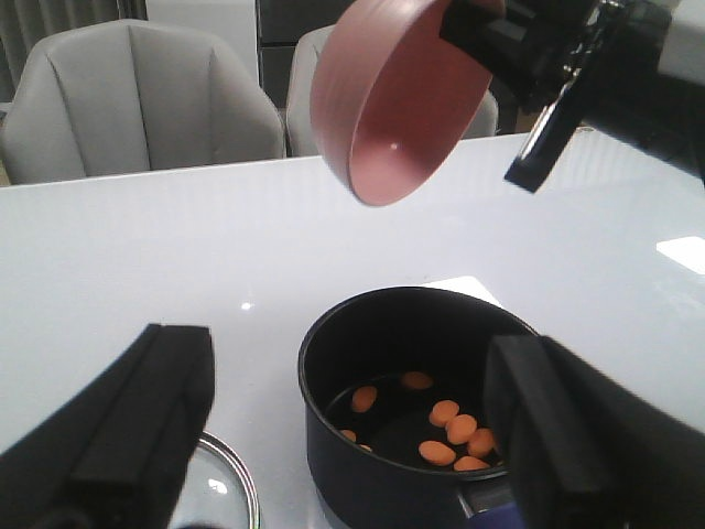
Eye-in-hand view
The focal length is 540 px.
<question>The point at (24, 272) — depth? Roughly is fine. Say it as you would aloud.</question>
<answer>Twenty-three inches.</answer>
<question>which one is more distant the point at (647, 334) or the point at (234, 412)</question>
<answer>The point at (647, 334).</answer>
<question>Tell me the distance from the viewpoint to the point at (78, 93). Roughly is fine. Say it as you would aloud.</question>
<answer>Thirty-eight inches.</answer>
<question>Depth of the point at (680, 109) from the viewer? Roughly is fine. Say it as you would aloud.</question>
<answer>Ten inches.</answer>
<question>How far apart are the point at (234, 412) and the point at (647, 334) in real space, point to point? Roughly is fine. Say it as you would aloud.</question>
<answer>Fifteen inches.</answer>
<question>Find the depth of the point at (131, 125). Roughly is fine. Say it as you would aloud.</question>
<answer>Forty-one inches.</answer>
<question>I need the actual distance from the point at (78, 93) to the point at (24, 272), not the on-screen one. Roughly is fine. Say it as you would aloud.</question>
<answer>Twenty inches.</answer>
